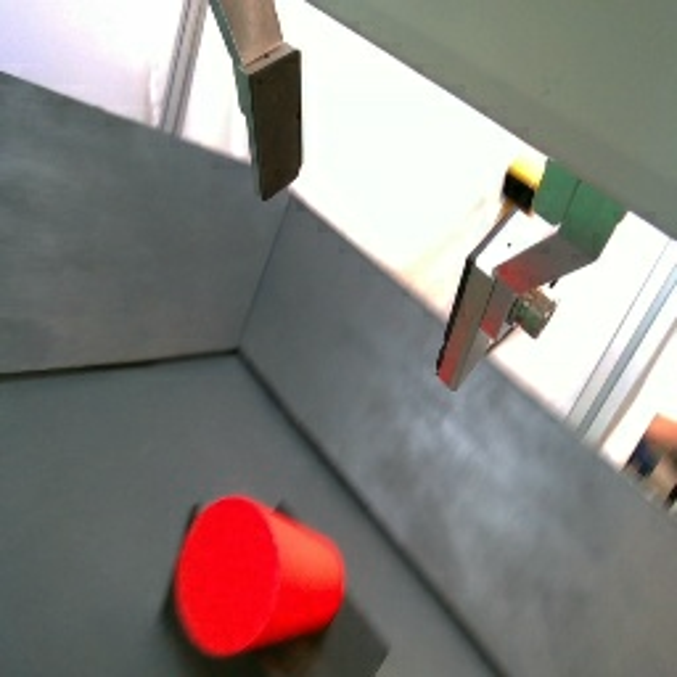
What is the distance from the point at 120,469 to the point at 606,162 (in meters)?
0.371

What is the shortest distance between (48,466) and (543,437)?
1.548 ft

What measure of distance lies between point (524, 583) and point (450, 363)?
0.354 metres

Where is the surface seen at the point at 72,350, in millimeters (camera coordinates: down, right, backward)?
(6, -246, -391)

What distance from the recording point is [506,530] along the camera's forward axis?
1.372 ft

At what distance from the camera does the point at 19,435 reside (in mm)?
324

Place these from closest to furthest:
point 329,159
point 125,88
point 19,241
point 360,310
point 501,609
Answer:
point 19,241
point 501,609
point 360,310
point 329,159
point 125,88

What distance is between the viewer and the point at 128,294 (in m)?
0.439

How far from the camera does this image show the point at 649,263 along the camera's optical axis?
485 millimetres

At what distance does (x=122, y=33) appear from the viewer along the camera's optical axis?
2.852 feet

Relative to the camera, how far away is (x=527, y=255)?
96mm

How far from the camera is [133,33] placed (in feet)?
2.903

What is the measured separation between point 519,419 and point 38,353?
1.603ft

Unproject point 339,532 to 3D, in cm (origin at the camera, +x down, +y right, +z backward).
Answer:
(14.3, 0.9, -41.3)

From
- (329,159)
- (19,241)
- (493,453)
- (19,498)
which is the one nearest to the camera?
(19,498)

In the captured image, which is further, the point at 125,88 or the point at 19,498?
the point at 125,88

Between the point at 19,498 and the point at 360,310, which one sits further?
the point at 360,310

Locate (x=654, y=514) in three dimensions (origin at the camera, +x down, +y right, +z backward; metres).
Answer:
(0.129, 0.322, -0.408)

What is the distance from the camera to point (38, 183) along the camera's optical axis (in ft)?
1.252

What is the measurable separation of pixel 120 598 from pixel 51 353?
0.197 meters

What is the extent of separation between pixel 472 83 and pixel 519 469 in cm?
43.1

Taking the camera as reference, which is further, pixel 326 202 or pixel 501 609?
pixel 326 202

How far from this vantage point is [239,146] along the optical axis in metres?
0.928
